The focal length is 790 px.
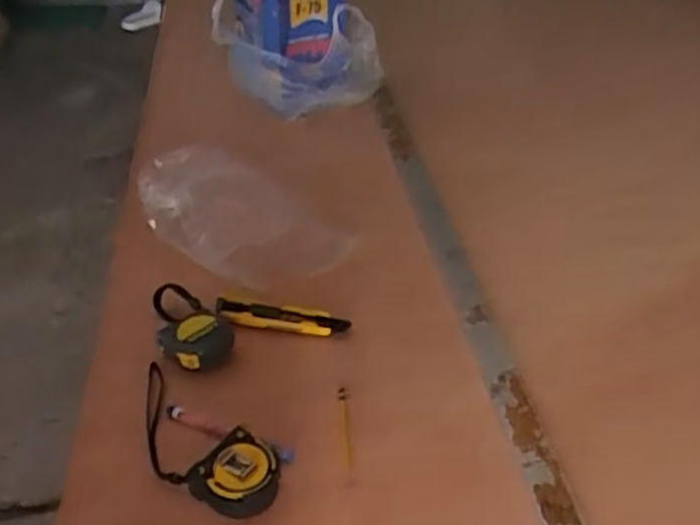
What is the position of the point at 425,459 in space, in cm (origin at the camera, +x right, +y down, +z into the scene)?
(6.9, 18.1, 72.2)

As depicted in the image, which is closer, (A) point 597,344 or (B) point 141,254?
(A) point 597,344

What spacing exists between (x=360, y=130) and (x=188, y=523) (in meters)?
0.623

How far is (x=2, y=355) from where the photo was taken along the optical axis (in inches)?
76.14

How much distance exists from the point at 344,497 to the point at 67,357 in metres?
1.405

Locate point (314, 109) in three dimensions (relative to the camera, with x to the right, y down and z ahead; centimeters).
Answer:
(-5.2, -22.3, 115.2)

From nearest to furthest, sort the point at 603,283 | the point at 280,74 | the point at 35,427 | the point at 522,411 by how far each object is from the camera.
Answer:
the point at 522,411 < the point at 603,283 < the point at 280,74 < the point at 35,427

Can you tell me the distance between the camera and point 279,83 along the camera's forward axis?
114.9 centimetres

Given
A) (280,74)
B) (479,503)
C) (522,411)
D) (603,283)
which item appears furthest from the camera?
(280,74)

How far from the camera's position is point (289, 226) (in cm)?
84.2

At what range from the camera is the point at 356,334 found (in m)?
0.844

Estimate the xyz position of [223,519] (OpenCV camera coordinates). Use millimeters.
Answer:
(-108, 220, 673)

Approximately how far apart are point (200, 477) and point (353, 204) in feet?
1.445

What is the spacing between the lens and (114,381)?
0.793 metres

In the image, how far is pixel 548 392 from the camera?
782 millimetres

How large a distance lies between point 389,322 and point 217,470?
27.3cm

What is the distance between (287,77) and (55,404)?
43.30 inches

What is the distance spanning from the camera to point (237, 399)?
2.529 ft

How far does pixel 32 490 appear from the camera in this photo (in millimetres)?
1739

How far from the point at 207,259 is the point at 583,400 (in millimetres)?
427

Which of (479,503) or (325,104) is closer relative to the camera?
(479,503)

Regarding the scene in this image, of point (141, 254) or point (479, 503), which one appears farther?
point (141, 254)

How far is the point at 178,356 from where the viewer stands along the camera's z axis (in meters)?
0.788
